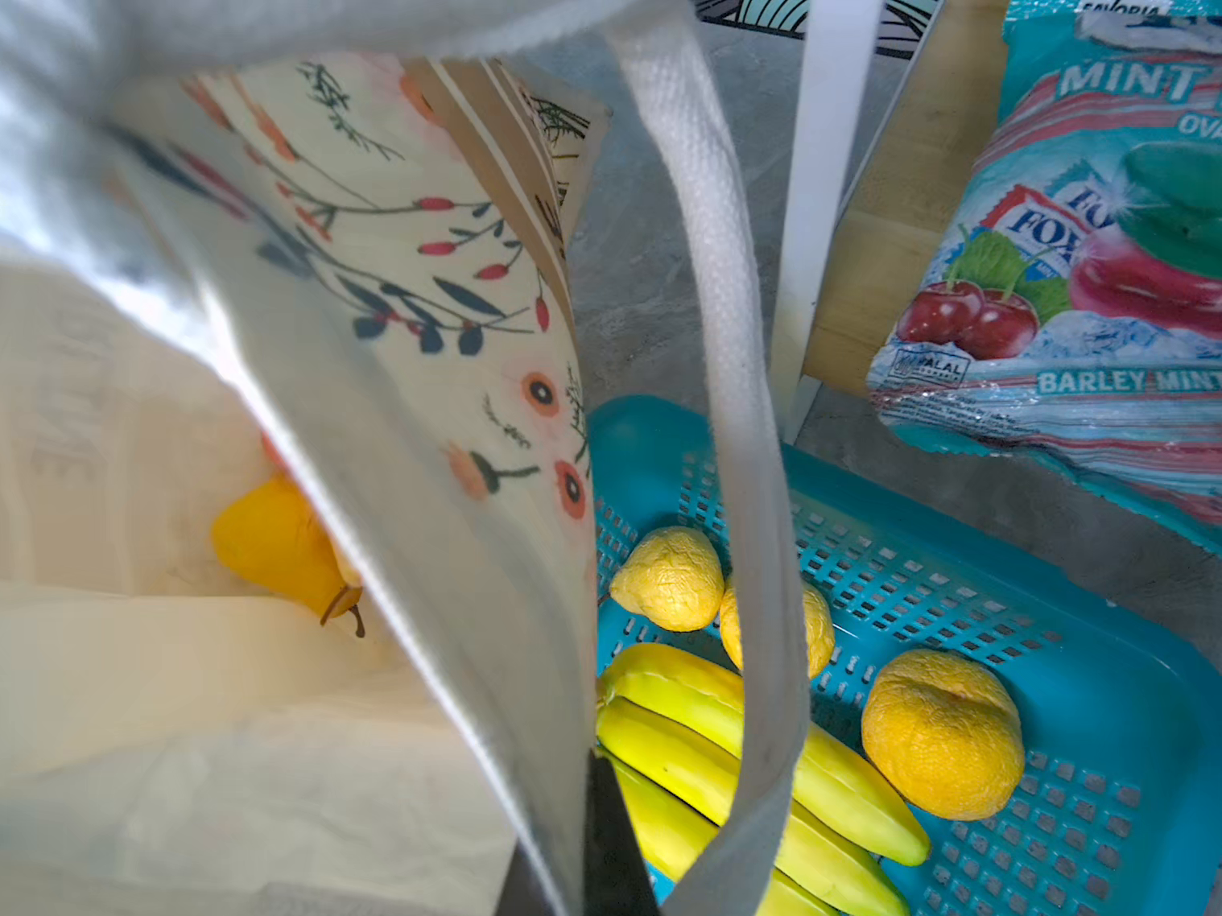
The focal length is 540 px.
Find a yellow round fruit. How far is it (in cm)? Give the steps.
Location: (941, 715)
Edges: (911, 801), (980, 665)
Span in pixels = √((980 − 911)² + (801 − 665)²) = 153 px
True span ≈ 6.6 cm
Depth = focal length × true span / span in pixels = 540 × 6.6 / 153 = 23.3 cm
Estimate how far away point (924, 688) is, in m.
0.245
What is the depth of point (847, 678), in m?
0.299
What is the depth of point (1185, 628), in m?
0.273
